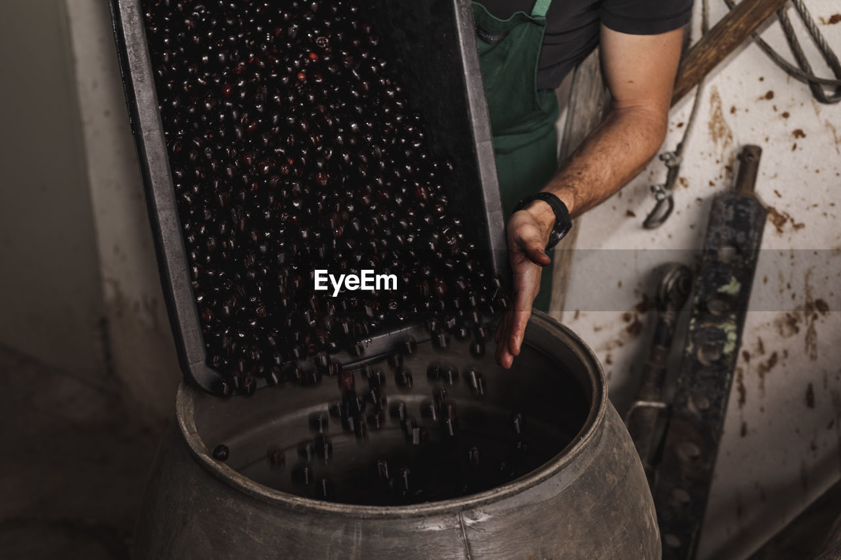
The length of the rusty metal tool at pixel x=657, y=365 is what in m? Answer: 0.42
Is the wristwatch at pixel x=559, y=215 farther from the camera than the rusty metal tool at pixel x=657, y=365, or is it the other way around? Answer: rusty metal tool
